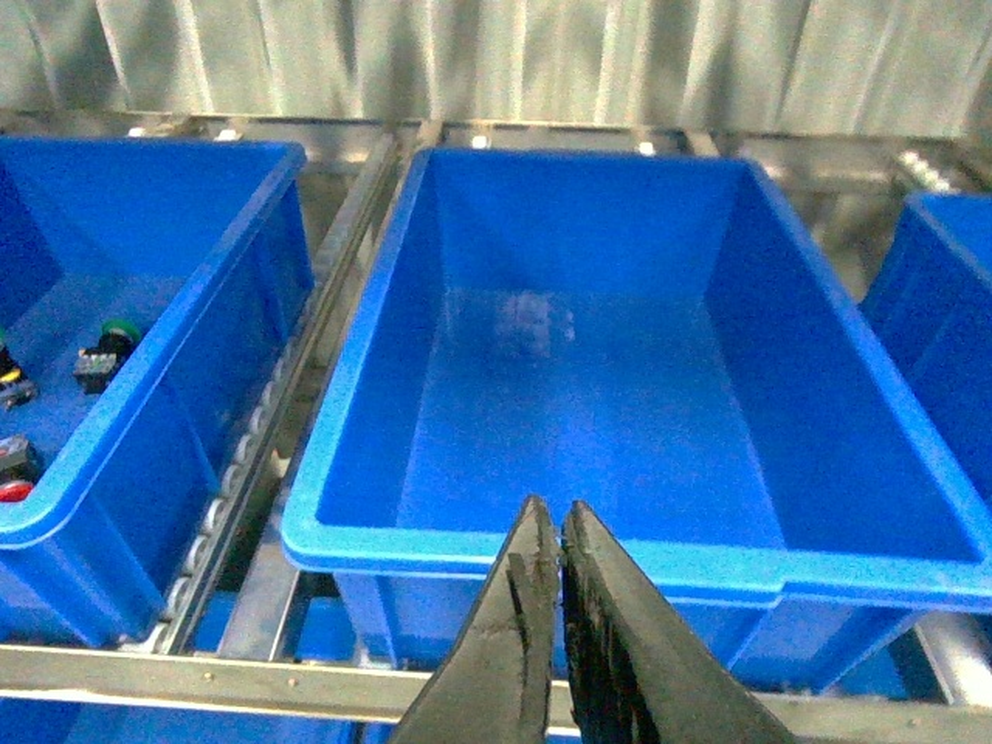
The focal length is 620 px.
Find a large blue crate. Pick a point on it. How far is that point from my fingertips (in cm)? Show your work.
Where the fingertips would meet: pixel (549, 511), depth ≈ 10.2 cm
Large blue crate: pixel (625, 334), depth ≈ 69.9 cm
Forward = object depth − fingertip depth = 69.9 − 10.2 = 59.7 cm
Right of the fingertips ≈ 13.9 cm
Down from the fingertips ≈ -7.4 cm
Distance = √(forward² + right² + down²) = √(59.7² + 13.9² + (-7.4)²) = 61.7 cm
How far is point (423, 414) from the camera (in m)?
0.603
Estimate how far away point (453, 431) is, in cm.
58.4
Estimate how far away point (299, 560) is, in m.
0.299
